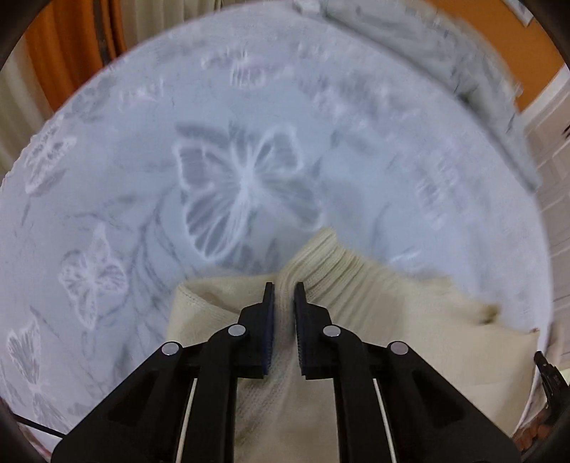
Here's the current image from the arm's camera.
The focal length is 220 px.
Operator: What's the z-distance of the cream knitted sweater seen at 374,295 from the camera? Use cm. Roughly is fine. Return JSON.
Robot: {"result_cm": 15}
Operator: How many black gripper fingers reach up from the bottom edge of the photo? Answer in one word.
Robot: Two
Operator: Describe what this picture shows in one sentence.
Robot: A black gripper holds a piece of cream fabric over a pale blue-grey cover printed with butterflies.
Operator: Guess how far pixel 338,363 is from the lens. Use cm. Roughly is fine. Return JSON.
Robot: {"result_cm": 6}
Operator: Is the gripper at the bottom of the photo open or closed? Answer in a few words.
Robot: Nearly closed, with fabric between
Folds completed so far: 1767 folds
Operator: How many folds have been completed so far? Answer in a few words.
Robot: 1767 folds
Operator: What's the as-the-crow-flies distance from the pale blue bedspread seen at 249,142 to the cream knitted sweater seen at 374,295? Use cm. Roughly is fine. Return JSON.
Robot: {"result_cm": 17}
